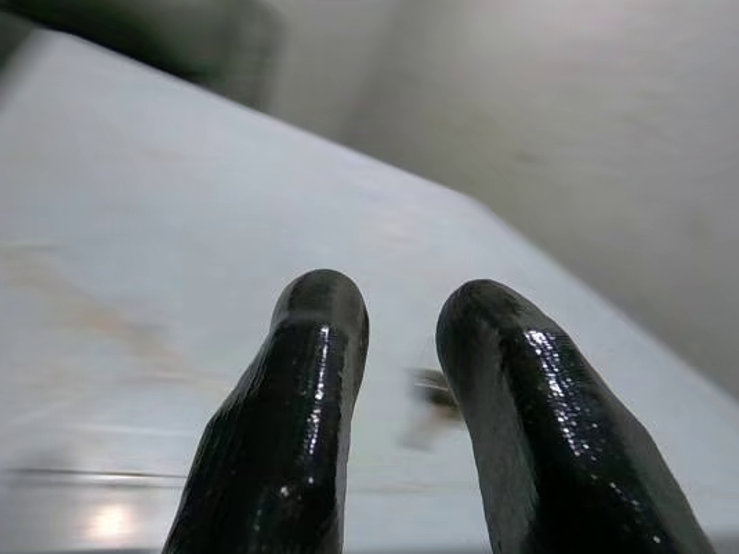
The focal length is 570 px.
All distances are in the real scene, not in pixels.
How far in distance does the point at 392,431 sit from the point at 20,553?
0.557 ft

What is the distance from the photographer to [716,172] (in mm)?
852

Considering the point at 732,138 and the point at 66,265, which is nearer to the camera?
the point at 66,265

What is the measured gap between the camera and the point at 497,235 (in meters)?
0.843

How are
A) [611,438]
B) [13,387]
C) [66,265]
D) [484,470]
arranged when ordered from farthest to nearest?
1. [66,265]
2. [13,387]
3. [484,470]
4. [611,438]

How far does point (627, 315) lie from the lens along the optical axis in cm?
91.4

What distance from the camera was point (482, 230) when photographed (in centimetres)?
82.7

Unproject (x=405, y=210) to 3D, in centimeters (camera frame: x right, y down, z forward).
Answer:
(4.9, -9.0, 75.4)

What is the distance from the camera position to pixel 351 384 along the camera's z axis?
0.073m

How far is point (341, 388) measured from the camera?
68 mm

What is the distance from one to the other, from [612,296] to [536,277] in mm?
249

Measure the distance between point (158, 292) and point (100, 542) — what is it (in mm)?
156

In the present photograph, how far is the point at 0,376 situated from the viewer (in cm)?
21.6

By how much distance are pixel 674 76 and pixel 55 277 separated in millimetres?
977

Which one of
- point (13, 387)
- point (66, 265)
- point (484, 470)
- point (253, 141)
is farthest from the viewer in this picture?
point (253, 141)

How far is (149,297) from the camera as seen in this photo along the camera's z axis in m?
0.304

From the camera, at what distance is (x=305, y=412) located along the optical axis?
62mm

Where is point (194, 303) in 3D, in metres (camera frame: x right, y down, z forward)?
(-0.099, 0.015, 0.317)

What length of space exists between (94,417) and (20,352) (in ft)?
0.149

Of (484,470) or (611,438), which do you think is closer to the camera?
(611,438)

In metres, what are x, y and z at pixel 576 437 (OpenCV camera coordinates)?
(0.023, 0.017, 0.062)

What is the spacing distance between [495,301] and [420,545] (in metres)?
0.182

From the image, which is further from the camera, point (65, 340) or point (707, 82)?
point (707, 82)
